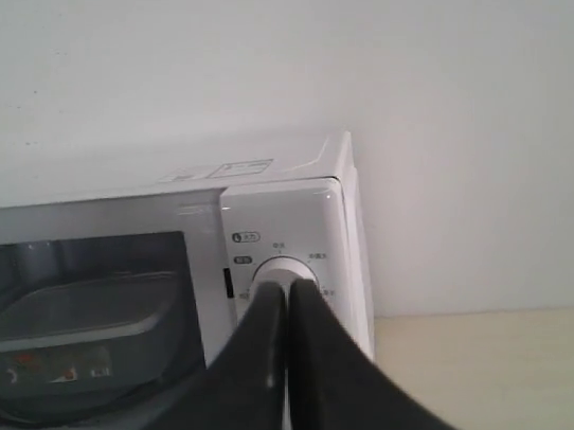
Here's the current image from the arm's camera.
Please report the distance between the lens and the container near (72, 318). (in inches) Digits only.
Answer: 20.4
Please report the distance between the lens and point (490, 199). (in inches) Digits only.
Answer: 23.9
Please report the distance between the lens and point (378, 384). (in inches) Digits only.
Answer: 3.1
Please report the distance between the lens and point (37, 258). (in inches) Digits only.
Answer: 27.3
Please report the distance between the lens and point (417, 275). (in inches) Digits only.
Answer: 25.6
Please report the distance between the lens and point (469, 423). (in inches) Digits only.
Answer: 18.6
